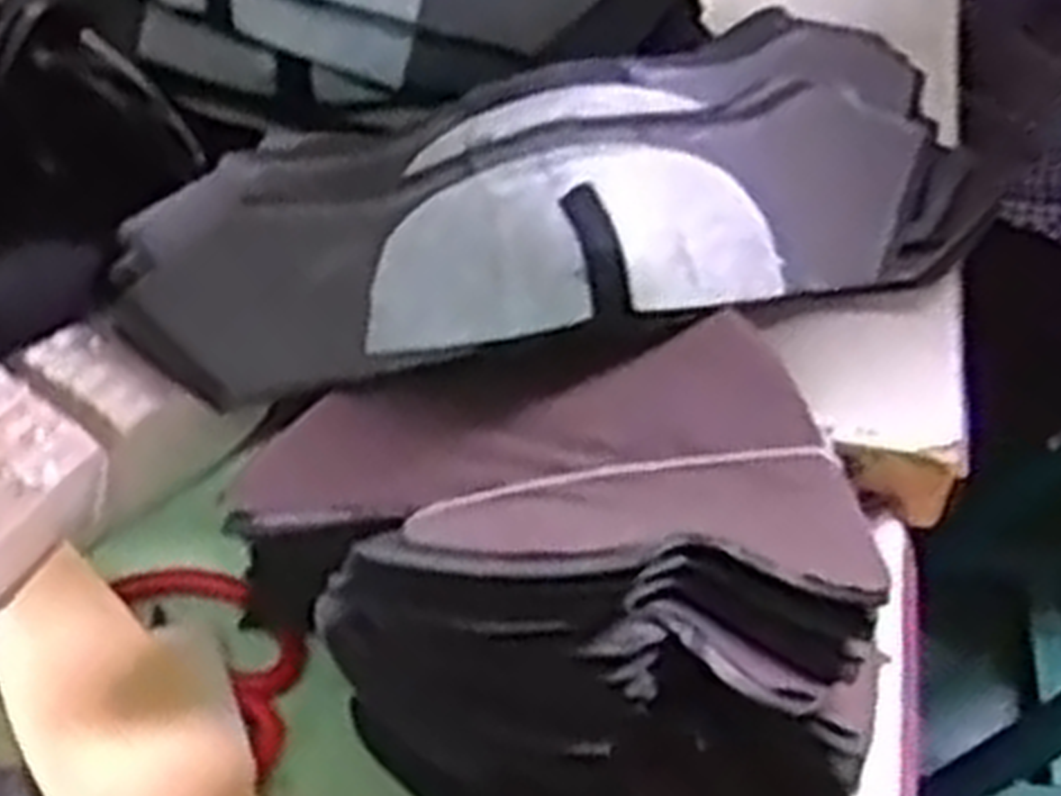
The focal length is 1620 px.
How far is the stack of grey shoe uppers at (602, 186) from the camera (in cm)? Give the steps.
Opposite edges: (112, 300), (957, 147)
Real size ≈ 31.7 cm
Size in pixels = sqrt((957 - 112)^2 + (300 - 147)^2) = 859 px
Depth = focal length * real size / size in pixels = 1620 * 31.7 / 859 = 59.8 cm
